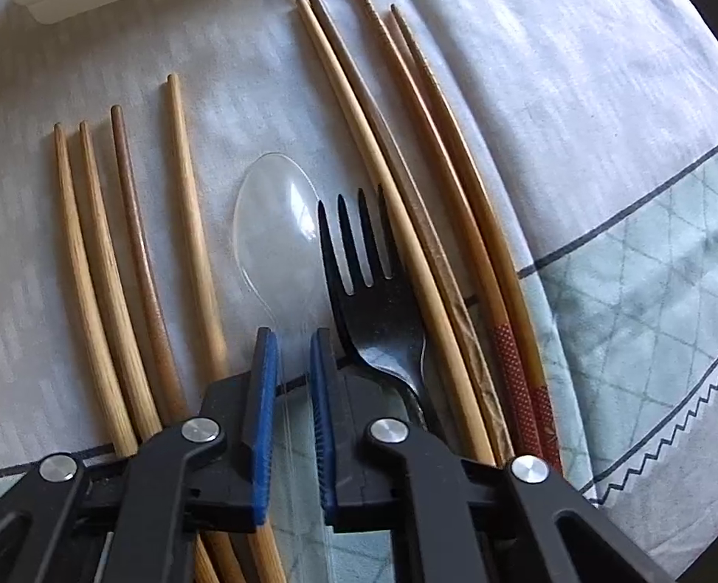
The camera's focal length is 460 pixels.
If I'm looking through this camera, how far away is the spot at pixel [184, 174]? Round it.
Answer: I'd say 13 centimeters.
Determine whether the spot at pixel [415, 11] is positioned farther from the camera than the spot at pixel [103, 409].
Answer: yes
I'd like to know how much farther the spot at pixel [435, 334] is than the spot at pixel [369, 521] from where the camera is. Round it.
Answer: I'd say 7 centimeters.
Between the black plastic fork at [370, 296] and the spot at pixel [643, 79], what's closest to the camera?
Answer: Pretty sure it's the black plastic fork at [370, 296].
Need depth of the spot at pixel [44, 405] from the camera. Round it.
Answer: Depth: 12 centimeters.
